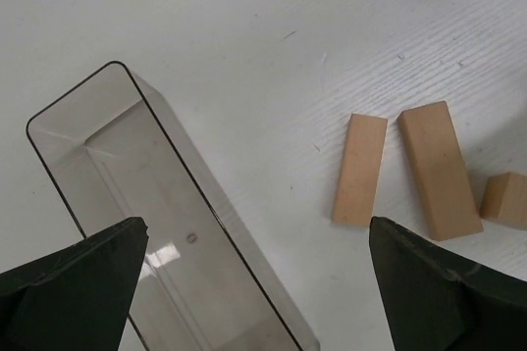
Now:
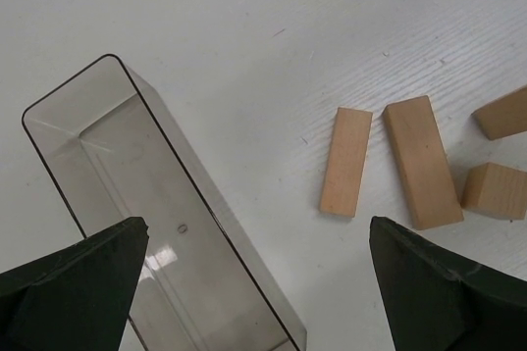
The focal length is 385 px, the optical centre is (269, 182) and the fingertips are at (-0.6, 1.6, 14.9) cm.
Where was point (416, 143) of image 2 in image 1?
[433, 150]
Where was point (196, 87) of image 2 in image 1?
[204, 92]
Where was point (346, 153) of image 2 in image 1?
[360, 161]
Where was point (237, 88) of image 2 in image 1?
[246, 93]
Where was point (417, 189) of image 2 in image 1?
[434, 198]
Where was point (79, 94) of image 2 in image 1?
[84, 102]
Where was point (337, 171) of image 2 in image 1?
[351, 180]
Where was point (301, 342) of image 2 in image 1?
out of view
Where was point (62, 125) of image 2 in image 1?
[67, 132]
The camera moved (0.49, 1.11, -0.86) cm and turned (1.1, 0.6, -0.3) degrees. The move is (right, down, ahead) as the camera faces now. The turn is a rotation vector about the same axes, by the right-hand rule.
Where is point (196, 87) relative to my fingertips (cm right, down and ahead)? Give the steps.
Same point in image 1: (204, 92)
Lens distortion: small
Without the rotation = (204, 92) rotated by (-1.1, -0.6, 0.3) degrees = (201, 99)
Parallax in y = 99 - 87 = 12 px
Pixels from centre = 99 - 182 = -83 px
Depth = (focal length * move down - pixels from centre * move ahead) / parallax = (385 * 1.11 - (-83) * (-0.86)) / 12 = (427.35 - 71.38) / 12 = 355.97 / 12 = 29.7 cm
Right of the camera = (x - centre x) * depth / focal length = (196 - 269) * 29.7 / 385 = -5.6 cm
Down from the camera = (y - centre y) * depth / focal length = (87 - 182) * 29.7 / 385 = -7.3 cm
Offset = (right, down, depth) - fingertips = (-5.6, -7.3, 29.7) - (-0.6, 1.6, 14.9) = (-5.0, -8.9, 14.8) cm
If I closed now, would that point be between the fingertips? no
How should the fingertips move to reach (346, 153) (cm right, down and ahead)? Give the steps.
Same point in image 1: (360, 161)
Lens distortion: small
Without the rotation = (360, 161) rotated by (-1.1, -0.6, 0.3) degrees = (356, 169)
Parallax in y = 169 - 153 = 16 px
Pixels from centre = 169 - 182 = -13 px
Depth = (focal length * move down - pixels from centre * move ahead) / parallax = (385 * 1.11 - (-13) * (-0.86)) / 16 = (427.35 - 11.18) / 16 = 416.17 / 16 = 26.0 cm
Right of the camera = (x - centre x) * depth / focal length = (346 - 269) * 26.0 / 385 = 5.2 cm
Down from the camera = (y - centre y) * depth / focal length = (153 - 182) * 26.0 / 385 = -2.0 cm
Offset = (right, down, depth) - fingertips = (5.2, -2.0, 26.0) - (-0.6, 1.6, 14.9) = (5.8, -3.6, 11.1) cm
If I closed now, would that point be between the fingertips? no
